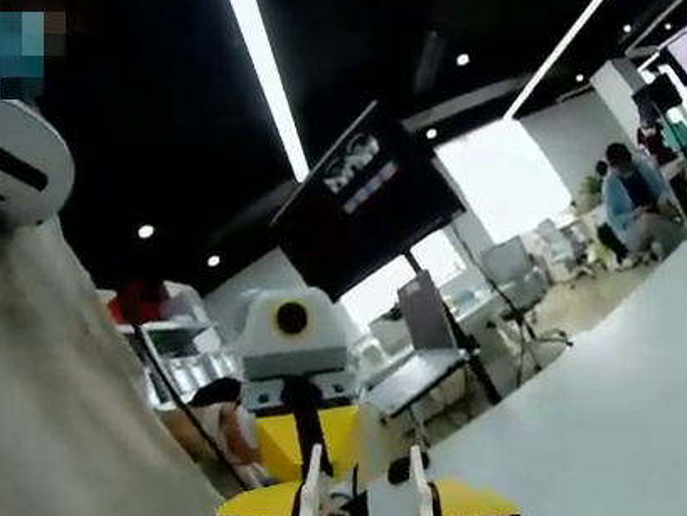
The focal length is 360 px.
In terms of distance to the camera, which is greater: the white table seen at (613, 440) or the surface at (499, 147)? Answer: surface at (499, 147)
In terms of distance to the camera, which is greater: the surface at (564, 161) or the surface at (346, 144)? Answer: surface at (564, 161)
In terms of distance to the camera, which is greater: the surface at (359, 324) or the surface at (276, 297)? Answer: surface at (359, 324)
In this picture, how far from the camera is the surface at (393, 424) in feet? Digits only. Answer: 10.5
